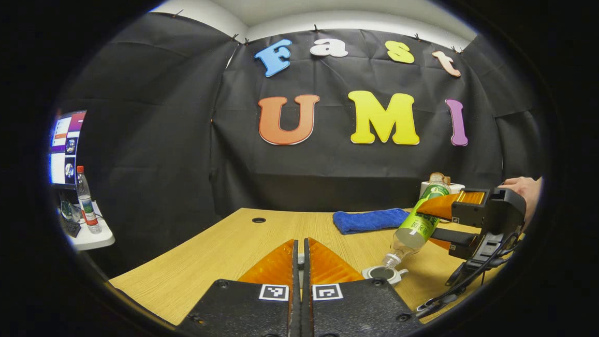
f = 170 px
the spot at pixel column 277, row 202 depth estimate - 29.8 inches
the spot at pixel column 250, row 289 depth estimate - 2.4 inches
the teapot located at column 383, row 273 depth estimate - 7.1 inches
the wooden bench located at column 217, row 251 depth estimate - 12.6 inches
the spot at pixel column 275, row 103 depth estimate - 31.6 inches
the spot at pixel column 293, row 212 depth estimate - 27.7 inches
